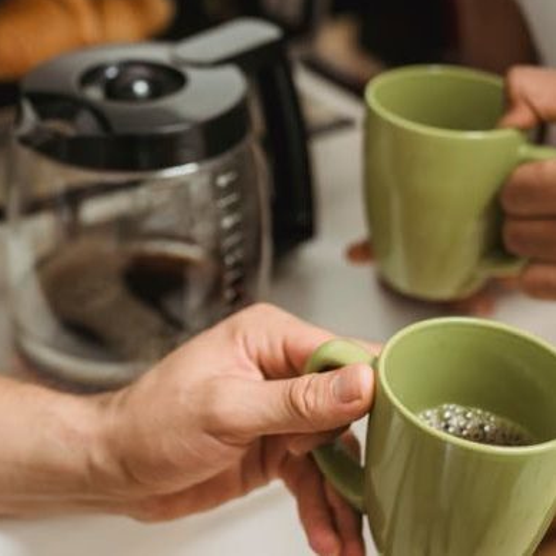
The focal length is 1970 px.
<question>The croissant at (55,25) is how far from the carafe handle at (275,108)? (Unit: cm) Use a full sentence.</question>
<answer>The croissant at (55,25) lies at a distance from the carafe handle at (275,108) of about 24.9 cm.</answer>
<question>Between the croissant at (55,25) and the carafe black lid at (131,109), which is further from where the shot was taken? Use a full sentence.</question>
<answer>Depth comparison of the carafe black lid at (131,109) and the croissant at (55,25): the farther is the croissant.</answer>
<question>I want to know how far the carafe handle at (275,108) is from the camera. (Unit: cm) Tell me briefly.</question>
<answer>The carafe handle at (275,108) sits 109.0 cm from the camera.</answer>
